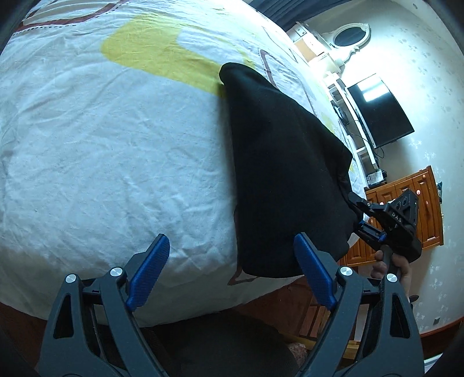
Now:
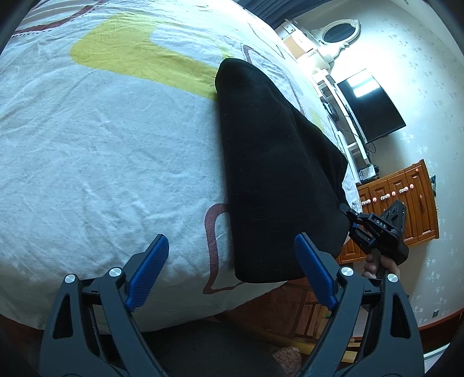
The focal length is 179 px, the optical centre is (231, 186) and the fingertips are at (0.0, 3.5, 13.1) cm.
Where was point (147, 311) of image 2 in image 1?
[169, 303]
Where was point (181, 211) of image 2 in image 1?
[215, 205]
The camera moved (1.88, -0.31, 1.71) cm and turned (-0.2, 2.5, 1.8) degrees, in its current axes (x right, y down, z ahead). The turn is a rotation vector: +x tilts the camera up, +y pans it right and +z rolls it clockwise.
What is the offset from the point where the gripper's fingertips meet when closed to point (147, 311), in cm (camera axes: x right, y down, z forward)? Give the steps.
In image 1: (169, 303)
Lens distortion: too large to triangulate
Depth by eye ≈ 11.7 cm
Right of the camera ≈ -7.6 cm
Down from the camera ≈ 11.2 cm
Offset = (right, down, depth) - fingertips = (-7.6, 11.2, 11.7) - (0.0, 3.5, 13.1) = (-7.6, 7.7, -1.4) cm
Between the fingers? no
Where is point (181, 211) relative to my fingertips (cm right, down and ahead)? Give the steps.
In image 1: (215, 205)
Lens distortion: small
With the camera's turn undone = (215, 205) rotated by (0.2, -2.5, -1.8) degrees = (208, 205)
Shift in x = 208 - 181 = 27 px
Pixels from centre = 208 - 231 = -23 px
Depth = (focal length · move right - pixels from centre · move ahead) / shift = (179 · 1.88 - (-23) · 1.71) / 27 = (336.52 - (-39.33)) / 27 = 375.85 / 27 = 13.9 cm
Right of the camera ≈ -4.1 cm
Down from the camera ≈ 2.0 cm
Offset = (right, down, depth) - fingertips = (-4.1, 2.0, 13.9) - (0.0, 3.5, 13.1) = (-4.1, -1.5, 0.8) cm
Between the fingers? maybe
